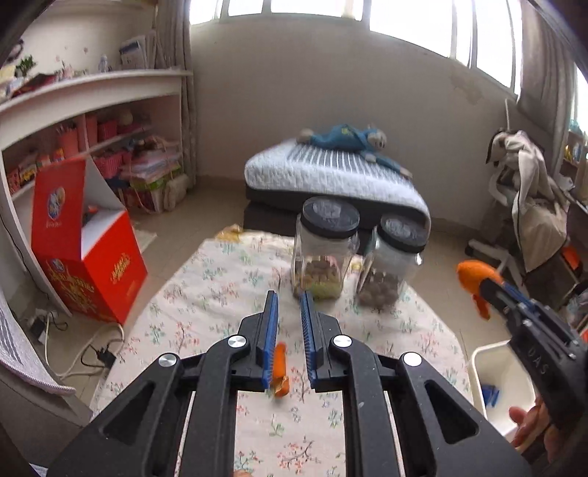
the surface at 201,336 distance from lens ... 13 in
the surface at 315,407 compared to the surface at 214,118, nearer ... the surface at 315,407
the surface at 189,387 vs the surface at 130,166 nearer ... the surface at 189,387
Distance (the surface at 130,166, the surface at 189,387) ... 46 in
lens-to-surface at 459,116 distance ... 33 in
